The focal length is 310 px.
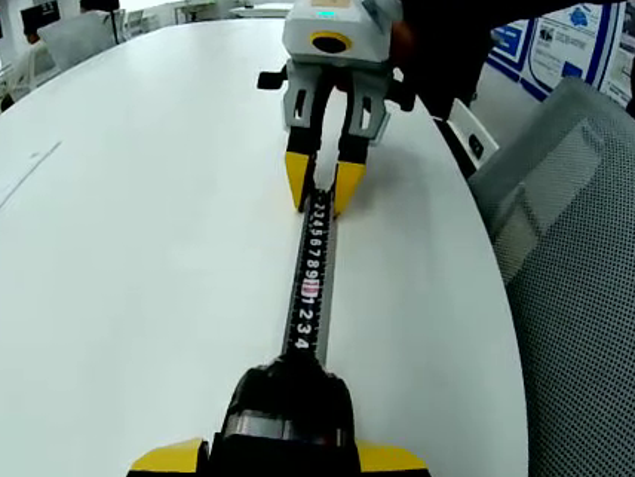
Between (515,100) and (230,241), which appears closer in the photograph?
(230,241)

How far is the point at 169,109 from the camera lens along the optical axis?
42.2 cm

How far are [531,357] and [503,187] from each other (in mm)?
197

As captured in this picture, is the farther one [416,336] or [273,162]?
[273,162]

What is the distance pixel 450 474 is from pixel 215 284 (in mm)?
200

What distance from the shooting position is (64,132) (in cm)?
39.1

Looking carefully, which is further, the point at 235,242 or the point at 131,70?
the point at 131,70

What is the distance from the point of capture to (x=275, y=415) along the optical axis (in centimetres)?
8.1

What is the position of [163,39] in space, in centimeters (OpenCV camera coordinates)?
(-57.3, -82.5, 96.9)

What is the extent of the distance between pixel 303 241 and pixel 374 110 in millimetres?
120

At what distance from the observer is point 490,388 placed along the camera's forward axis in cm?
17.6

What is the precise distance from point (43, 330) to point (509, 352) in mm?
357

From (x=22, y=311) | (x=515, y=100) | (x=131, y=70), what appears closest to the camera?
(x=22, y=311)

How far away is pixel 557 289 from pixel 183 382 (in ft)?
0.970

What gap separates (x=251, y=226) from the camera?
0.832ft

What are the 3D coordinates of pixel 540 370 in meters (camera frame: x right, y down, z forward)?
(0.185, 0.096, 0.193)

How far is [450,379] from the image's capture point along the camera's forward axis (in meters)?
0.179

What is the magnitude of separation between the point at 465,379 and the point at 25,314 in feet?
1.120

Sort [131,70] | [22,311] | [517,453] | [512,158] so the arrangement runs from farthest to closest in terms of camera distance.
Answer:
[131,70] → [512,158] → [22,311] → [517,453]

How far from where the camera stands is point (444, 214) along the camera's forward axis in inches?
11.64

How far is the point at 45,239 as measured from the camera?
0.226m

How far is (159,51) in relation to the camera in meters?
0.786

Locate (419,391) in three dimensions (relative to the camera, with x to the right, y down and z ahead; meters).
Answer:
(0.065, 0.092, 0.172)
